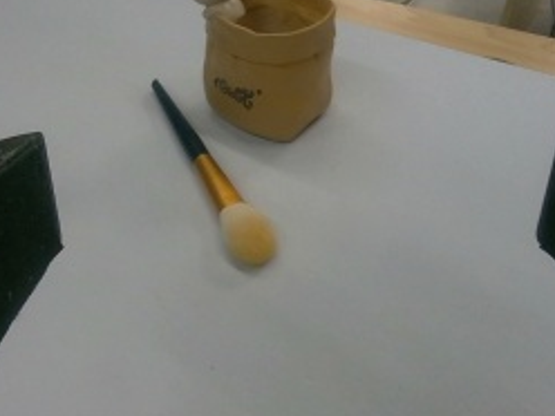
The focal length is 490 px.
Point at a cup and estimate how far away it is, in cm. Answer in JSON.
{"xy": [271, 77], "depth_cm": 27.9}
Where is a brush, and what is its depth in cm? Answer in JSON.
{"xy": [211, 175], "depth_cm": 27.6}
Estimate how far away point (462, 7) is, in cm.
201.7
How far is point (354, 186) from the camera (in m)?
0.28
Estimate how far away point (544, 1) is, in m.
1.46
